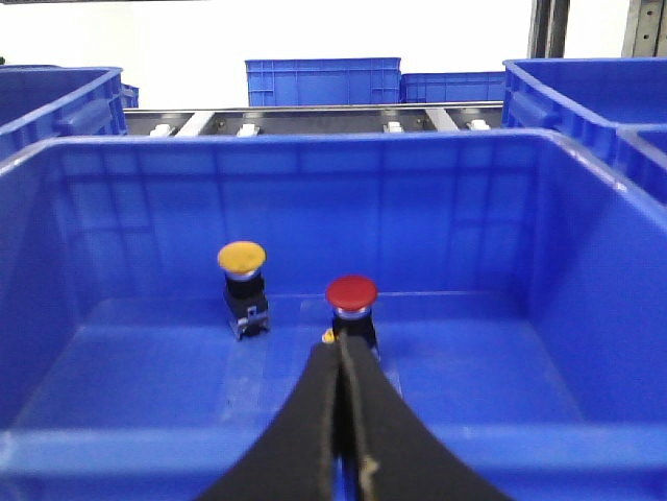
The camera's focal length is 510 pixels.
Query: If the red button at column 350, row 294 were exchanged with the yellow button at column 242, row 260, would the red button at column 350, row 294 have to travel leftward in the camera's view?
Result: Yes.
Query: Is the red button at column 350, row 294 the wrong answer to 'which is more to the left in this image, the red button at column 350, row 294 or the yellow button at column 242, row 260?'
Result: Yes.
